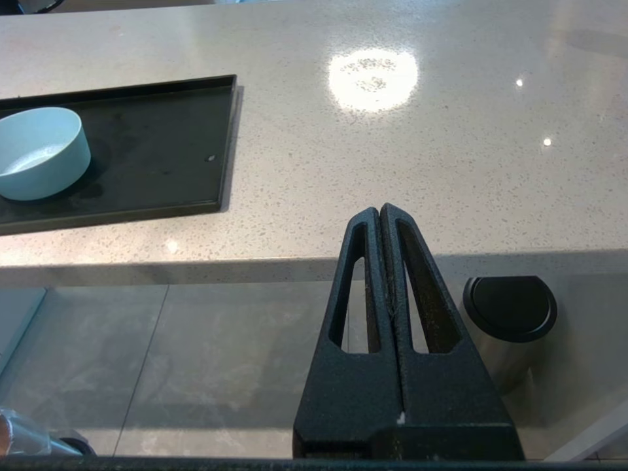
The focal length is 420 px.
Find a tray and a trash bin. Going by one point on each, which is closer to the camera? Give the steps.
Tray: at (157, 125), depth ~ 52.5 cm
Trash bin: at (509, 301), depth ~ 94.6 cm
Depths: 52.5 < 94.6
Closer: tray
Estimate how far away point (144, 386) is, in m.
1.164
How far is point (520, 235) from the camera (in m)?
0.390
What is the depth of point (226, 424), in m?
1.092
